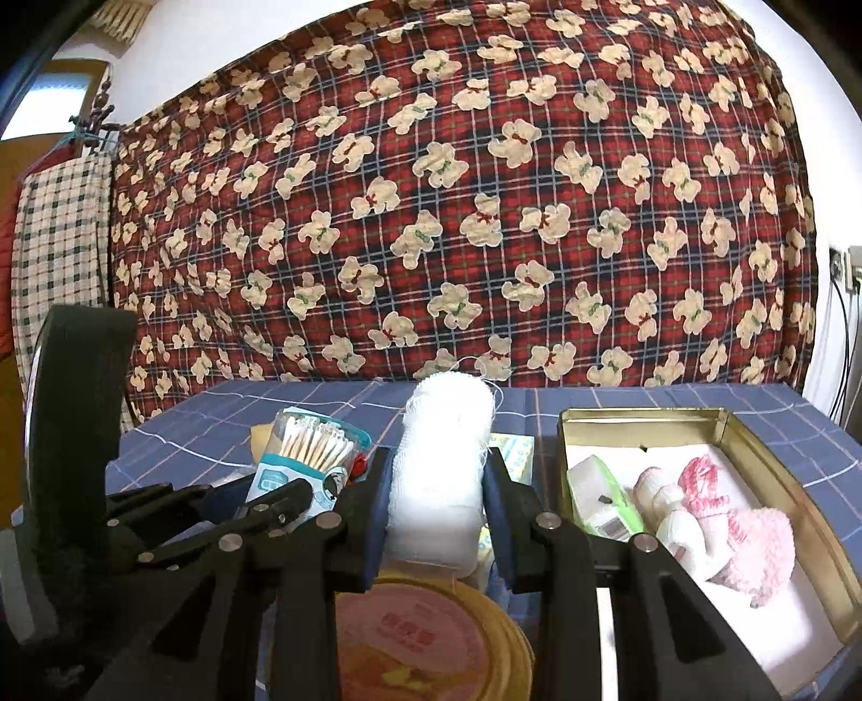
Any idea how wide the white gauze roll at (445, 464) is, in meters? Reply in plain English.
The white gauze roll at (445, 464) is roughly 0.031 meters across.
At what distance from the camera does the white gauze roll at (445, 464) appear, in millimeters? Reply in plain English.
The white gauze roll at (445, 464) has a depth from the camera of 108 millimeters.
